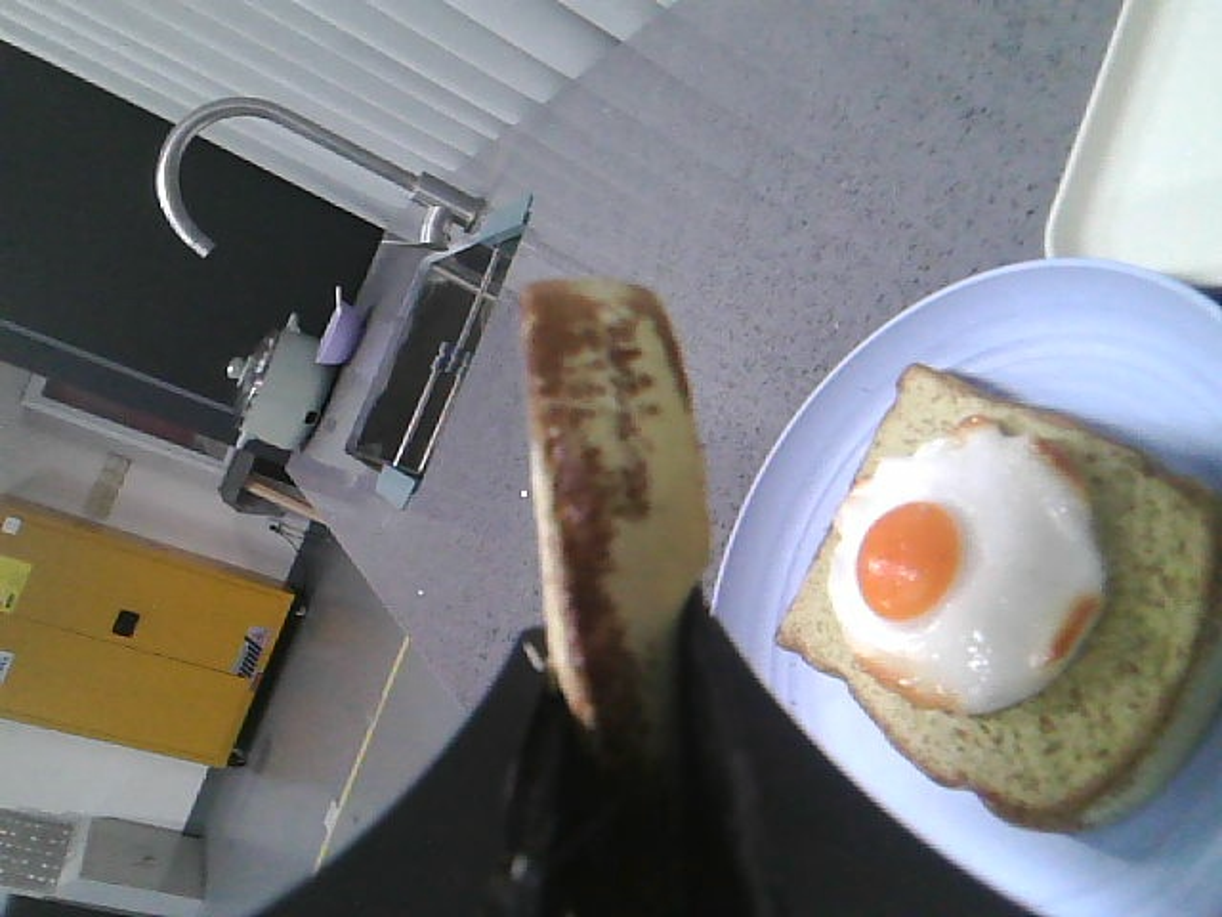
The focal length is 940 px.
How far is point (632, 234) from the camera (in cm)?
72.6
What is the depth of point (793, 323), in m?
0.47
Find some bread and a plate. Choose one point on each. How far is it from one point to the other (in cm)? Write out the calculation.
Bread: pixel (617, 459), depth ≈ 10.0 cm
Plate: pixel (1110, 342), depth ≈ 28.1 cm
Offset in the image plane ≈ 15.1 cm
Depth offset = 28.1 - 10.0 = 18.1 cm
Distance = √(offset in the image plane² + depth offset²) = √(15.1² + 18.1²) = 23.6 cm
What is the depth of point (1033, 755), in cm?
24.2
